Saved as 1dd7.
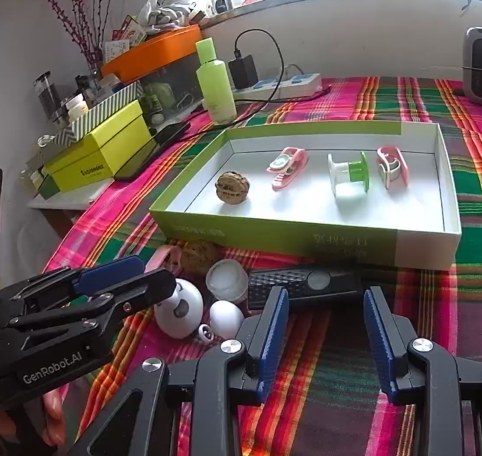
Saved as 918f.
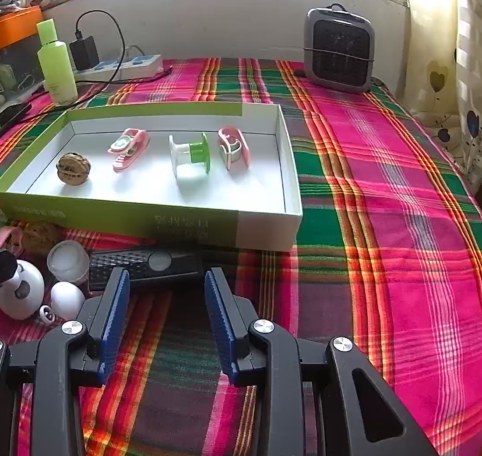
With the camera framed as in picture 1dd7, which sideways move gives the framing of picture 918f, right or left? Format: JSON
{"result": "right"}

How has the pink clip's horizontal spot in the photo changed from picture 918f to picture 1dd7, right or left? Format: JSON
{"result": "right"}

